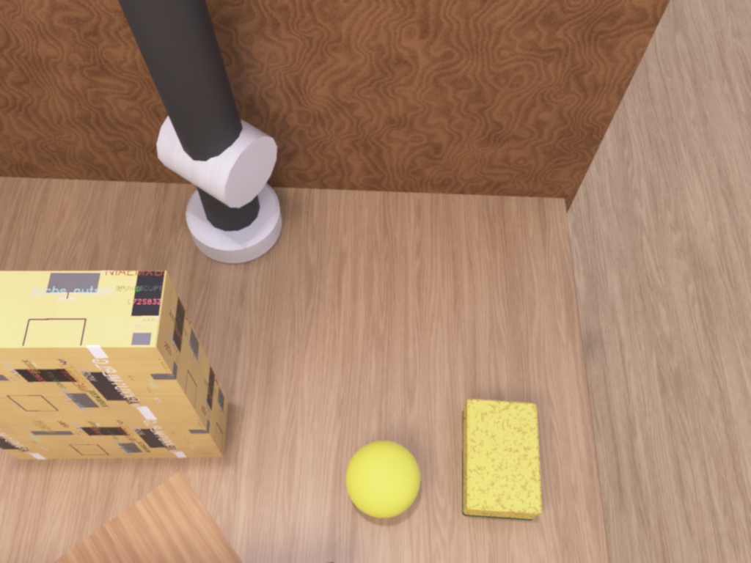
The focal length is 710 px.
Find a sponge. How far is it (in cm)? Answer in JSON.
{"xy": [500, 460], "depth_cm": 64.6}
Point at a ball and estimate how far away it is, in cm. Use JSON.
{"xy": [383, 479], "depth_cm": 60.4}
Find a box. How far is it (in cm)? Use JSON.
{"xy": [103, 369], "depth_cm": 47.0}
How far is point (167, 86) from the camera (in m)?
0.555
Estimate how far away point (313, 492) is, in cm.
66.2
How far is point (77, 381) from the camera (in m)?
0.490
